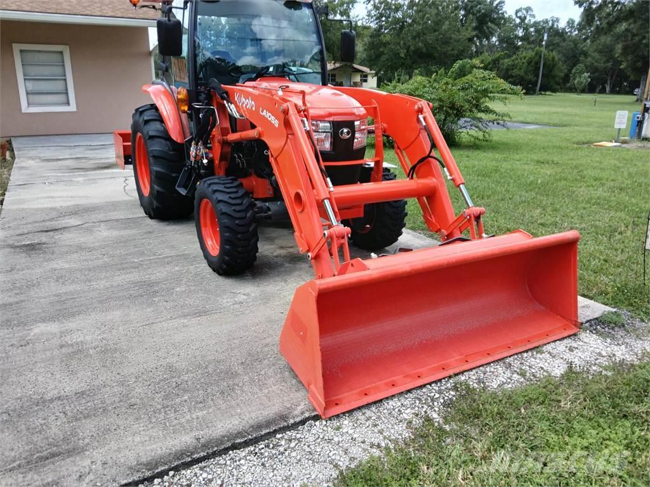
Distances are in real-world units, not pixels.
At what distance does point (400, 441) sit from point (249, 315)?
1.62 m

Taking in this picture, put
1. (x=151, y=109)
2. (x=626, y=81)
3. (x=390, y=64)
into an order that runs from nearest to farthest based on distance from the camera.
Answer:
1. (x=151, y=109)
2. (x=390, y=64)
3. (x=626, y=81)

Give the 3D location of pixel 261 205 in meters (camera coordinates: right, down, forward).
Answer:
(-0.55, -0.32, 4.46)

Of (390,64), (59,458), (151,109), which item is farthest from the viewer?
(390,64)

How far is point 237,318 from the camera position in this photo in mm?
3775

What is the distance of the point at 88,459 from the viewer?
241 centimetres

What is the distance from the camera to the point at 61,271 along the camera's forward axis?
4605 millimetres

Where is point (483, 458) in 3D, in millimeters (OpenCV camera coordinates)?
(732, 996, 2396)

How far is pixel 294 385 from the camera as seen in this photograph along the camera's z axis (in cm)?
299

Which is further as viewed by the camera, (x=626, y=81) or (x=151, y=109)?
(x=626, y=81)

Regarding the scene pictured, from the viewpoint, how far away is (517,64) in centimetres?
6075

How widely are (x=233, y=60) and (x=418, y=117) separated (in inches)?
74.1

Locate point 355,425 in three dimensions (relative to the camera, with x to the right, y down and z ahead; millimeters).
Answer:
(159, 940, 2680)

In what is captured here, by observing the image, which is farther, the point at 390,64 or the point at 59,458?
the point at 390,64

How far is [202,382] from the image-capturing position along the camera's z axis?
300cm

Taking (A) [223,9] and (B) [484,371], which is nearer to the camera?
(B) [484,371]

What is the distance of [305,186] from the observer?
11.2ft

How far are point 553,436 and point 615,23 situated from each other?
4891 cm

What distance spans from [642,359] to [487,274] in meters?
1.06

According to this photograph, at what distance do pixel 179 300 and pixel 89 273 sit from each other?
3.57 feet

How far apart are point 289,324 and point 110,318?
1.51 m

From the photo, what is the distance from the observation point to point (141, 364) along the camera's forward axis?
3178 millimetres

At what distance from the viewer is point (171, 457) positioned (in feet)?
7.97
